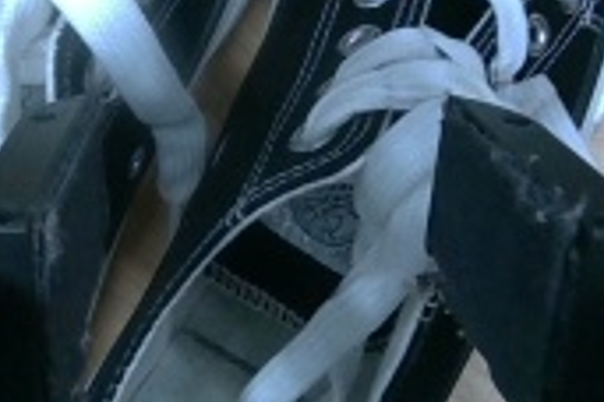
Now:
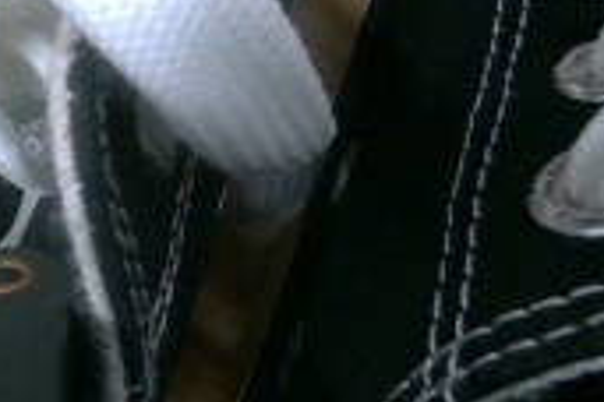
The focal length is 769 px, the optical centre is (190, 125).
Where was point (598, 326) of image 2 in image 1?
[293, 179]
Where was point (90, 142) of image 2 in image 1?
[66, 79]
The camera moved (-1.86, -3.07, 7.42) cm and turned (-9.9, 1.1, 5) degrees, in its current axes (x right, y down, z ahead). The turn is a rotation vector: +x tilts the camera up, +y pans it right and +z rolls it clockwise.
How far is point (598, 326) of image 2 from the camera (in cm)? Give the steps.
Match in image 1: (293, 179)
Lens distortion: small
Corrected for the turn = (293, 179) rotated by (9.9, -1.1, -5) degrees = (277, 37)
Disparity in x = 277 - 598 = -321 px
Pixels from centre = 277 - 190 = 87 px
Depth = (focal length × move right - pixels from centre × move ahead) / disparity = (769 × (-1.86) - 87 × 7.42) / (-321) = (-1430.34 - 645.54) / (-321) = -2075.88 / (-321) = 6.5 cm
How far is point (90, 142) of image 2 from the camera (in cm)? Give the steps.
Match in image 1: (66, 79)
Lens distortion: small
Corrected for the turn = (66, 79) rotated by (9.9, -1.1, -5) degrees = (38, -45)
Disparity in y = -45 - 142 = -187 px
Pixels from centre = -45 - 125 = -170 px
Depth = (focal length × move down - pixels from centre × move ahead) / disparity = (769 × (-3.07) - (-170) × 7.42) / (-187) = (-2360.83 - (-1261.4)) / (-187) = -1099.43 / (-187) = 5.9 cm
